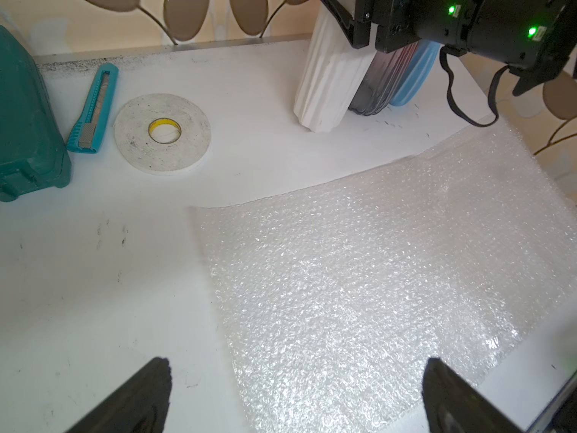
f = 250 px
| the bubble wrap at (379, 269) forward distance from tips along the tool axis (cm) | 24 |
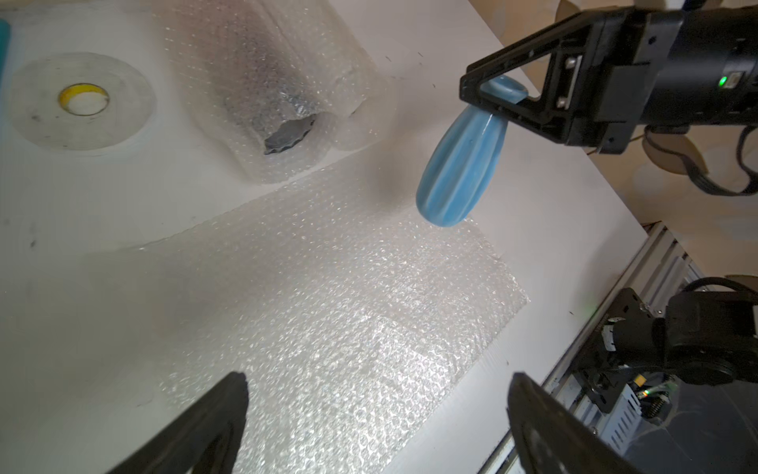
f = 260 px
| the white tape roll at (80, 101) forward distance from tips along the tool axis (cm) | 26 |
